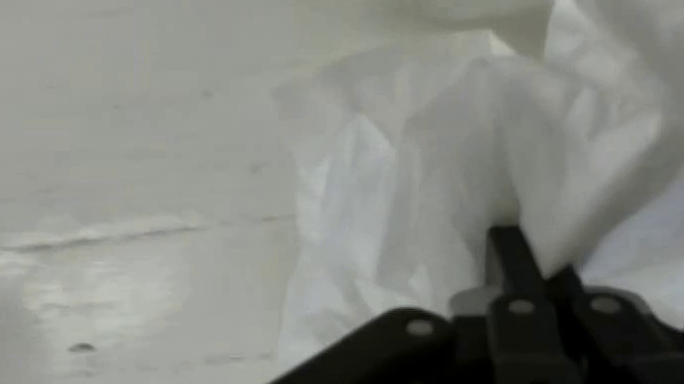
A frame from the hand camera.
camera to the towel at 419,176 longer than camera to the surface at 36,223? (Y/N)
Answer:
N
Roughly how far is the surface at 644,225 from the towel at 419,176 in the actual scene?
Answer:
5.1 cm
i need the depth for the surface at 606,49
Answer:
14.9 cm
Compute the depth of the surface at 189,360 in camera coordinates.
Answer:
19.6 cm
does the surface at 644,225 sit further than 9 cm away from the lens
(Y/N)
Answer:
Y
